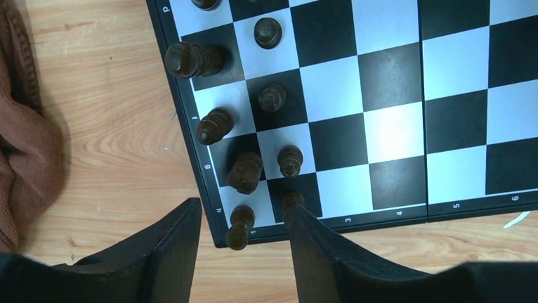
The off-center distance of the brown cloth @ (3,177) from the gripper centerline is 16.8 centimeters to the left.
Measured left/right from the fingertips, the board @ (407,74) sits 8.7 centimeters to the right.
